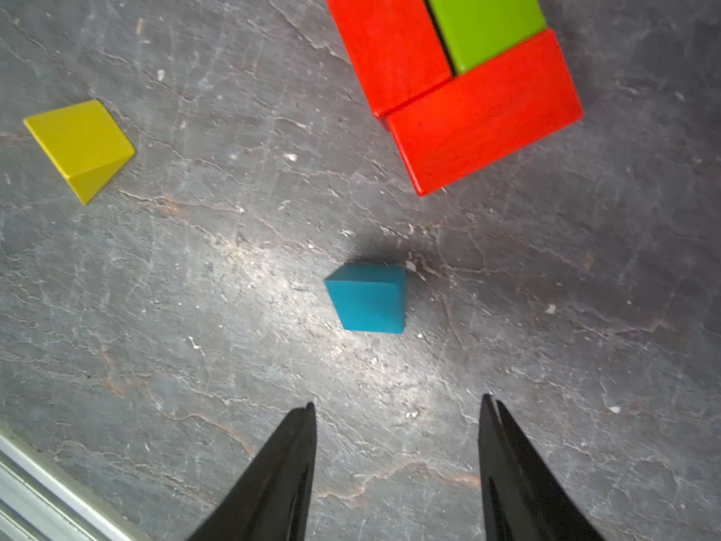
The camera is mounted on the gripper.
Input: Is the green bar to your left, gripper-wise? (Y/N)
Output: N
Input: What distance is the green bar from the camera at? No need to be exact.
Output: About 107 millimeters from the camera.
